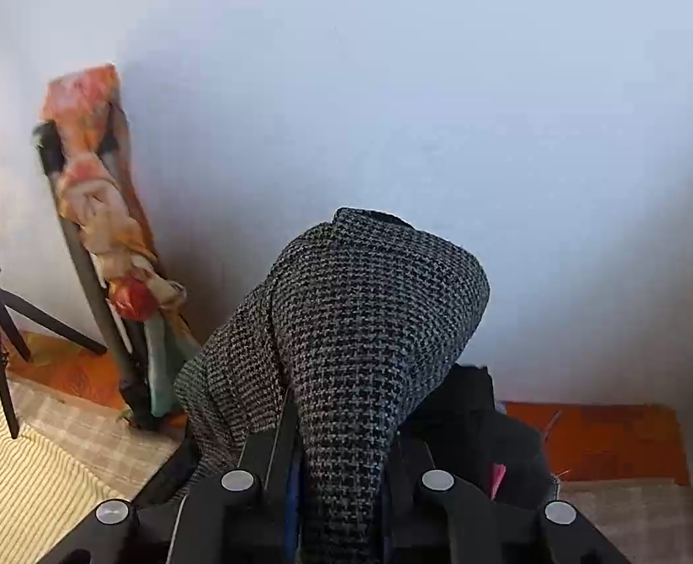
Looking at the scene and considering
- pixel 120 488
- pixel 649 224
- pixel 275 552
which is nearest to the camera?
pixel 275 552

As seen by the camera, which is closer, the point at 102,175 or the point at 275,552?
the point at 275,552

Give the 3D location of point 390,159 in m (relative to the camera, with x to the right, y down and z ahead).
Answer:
(0.023, -0.063, 0.204)

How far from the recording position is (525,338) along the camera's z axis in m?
0.256

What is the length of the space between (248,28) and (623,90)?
0.603ft

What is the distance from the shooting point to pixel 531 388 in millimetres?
287

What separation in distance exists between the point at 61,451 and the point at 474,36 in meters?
0.479

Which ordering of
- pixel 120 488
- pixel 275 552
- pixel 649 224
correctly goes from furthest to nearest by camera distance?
pixel 120 488
pixel 649 224
pixel 275 552

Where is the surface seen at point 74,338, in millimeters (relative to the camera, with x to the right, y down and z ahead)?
(-326, 64, 413)

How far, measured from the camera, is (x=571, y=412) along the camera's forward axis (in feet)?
1.057

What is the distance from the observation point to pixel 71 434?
0.340 metres

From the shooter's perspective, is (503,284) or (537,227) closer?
(537,227)

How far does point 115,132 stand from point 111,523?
0.245 metres

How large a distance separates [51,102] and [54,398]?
364 mm

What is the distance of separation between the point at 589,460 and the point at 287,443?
31.7cm

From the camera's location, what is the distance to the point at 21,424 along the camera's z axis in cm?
35.0

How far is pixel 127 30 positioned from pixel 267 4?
0.087 metres

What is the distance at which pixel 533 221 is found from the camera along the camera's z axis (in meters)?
0.205

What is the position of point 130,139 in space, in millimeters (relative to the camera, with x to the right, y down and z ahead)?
(-139, -94, 230)

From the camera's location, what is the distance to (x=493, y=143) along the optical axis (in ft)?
0.607

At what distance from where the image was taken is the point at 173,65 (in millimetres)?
190

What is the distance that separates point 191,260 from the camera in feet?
0.923

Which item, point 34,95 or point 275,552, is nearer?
point 275,552
